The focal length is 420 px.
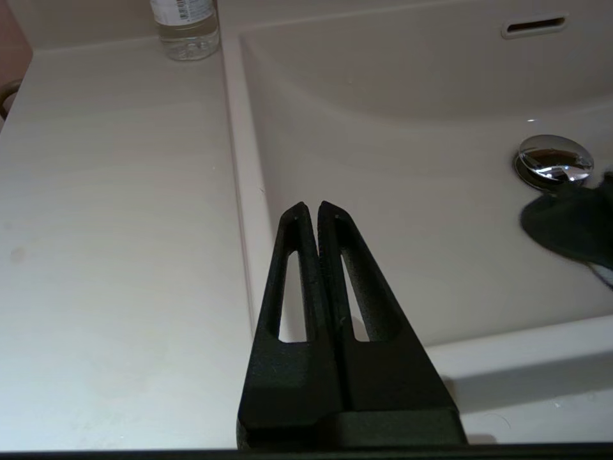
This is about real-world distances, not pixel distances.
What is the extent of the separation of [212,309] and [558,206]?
322 millimetres

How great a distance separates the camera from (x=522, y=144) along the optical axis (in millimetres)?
444

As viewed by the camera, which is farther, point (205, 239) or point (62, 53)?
point (62, 53)

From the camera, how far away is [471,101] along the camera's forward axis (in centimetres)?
45.5

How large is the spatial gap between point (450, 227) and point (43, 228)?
1.125ft

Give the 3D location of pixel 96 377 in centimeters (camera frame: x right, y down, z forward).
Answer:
(-12.7, 8.9, 23.7)

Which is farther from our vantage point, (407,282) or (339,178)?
(339,178)

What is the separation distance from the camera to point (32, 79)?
1.398 feet

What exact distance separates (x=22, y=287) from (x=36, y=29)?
0.330 metres

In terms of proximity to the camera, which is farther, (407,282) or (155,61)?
(155,61)

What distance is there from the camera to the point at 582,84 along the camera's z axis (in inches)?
18.14

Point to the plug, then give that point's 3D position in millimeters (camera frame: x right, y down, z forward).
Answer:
(555, 160), at (247, -69, 427)

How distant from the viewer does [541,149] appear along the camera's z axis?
0.436 m

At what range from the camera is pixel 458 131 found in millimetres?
462

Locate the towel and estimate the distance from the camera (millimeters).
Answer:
(609, 230), 360 millimeters

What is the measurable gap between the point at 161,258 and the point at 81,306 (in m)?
0.062

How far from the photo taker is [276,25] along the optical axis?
37.9 centimetres

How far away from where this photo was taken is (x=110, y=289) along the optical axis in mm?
274

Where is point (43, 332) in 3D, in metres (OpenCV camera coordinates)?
(-0.172, 0.067, 0.254)
